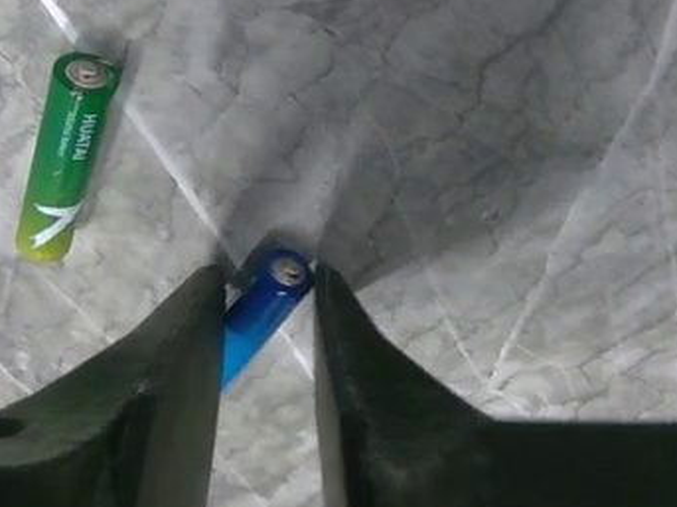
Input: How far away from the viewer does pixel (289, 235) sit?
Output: roughly 143mm
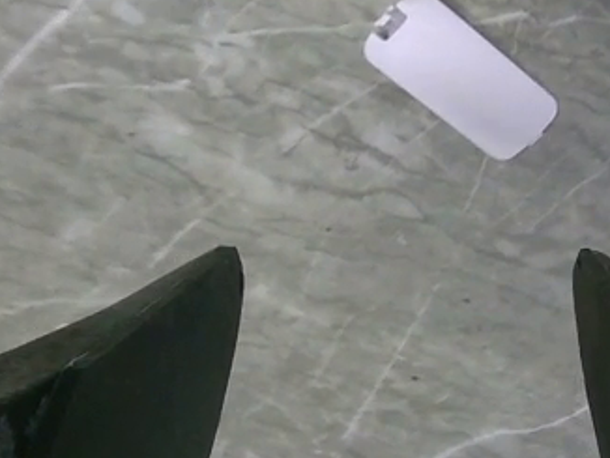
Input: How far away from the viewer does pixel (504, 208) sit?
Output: roughly 240mm
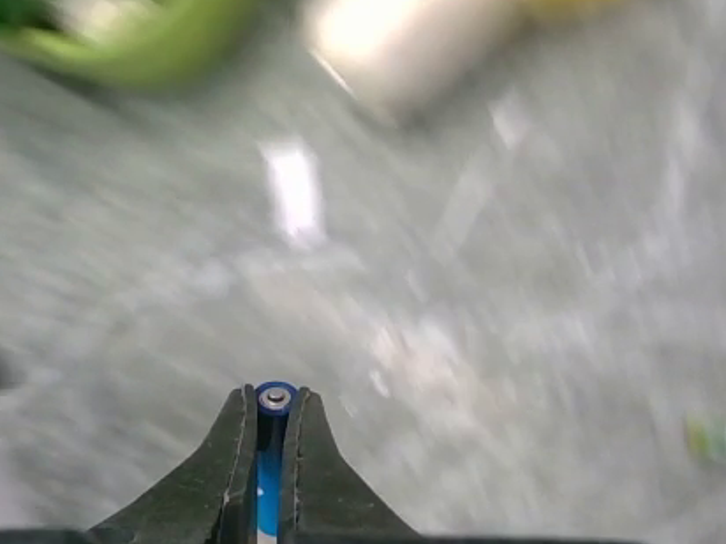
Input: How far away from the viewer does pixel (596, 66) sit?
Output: roughly 405mm
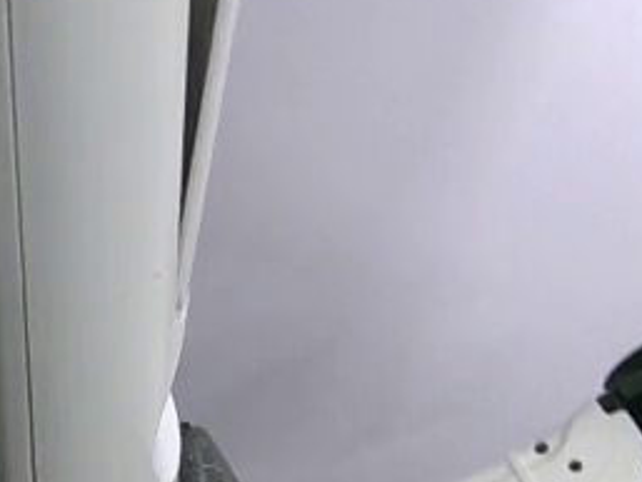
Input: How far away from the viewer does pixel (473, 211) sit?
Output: roughly 794mm
